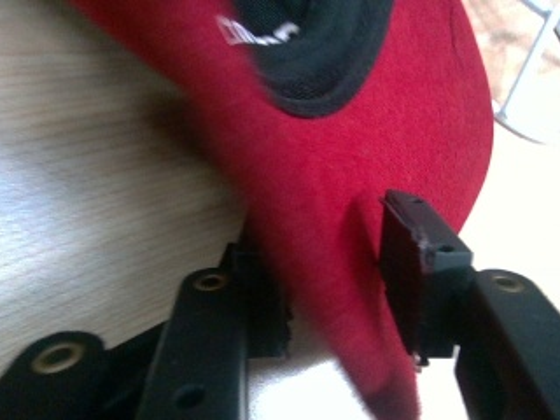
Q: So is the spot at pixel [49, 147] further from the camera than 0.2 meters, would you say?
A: No
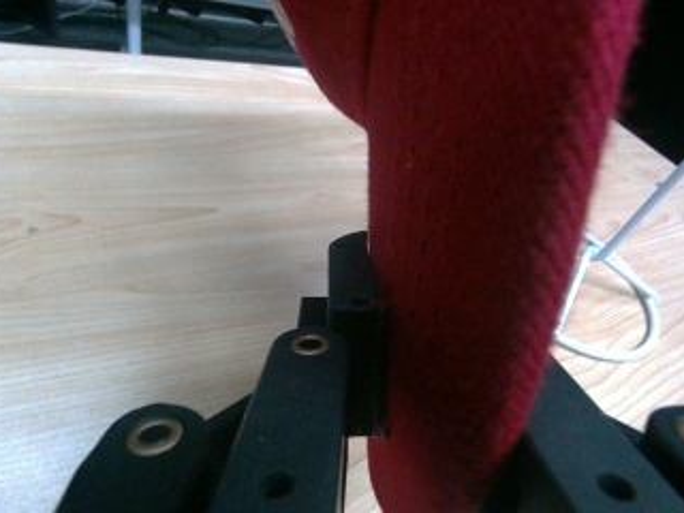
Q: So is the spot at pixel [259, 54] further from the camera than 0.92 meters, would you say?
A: Yes
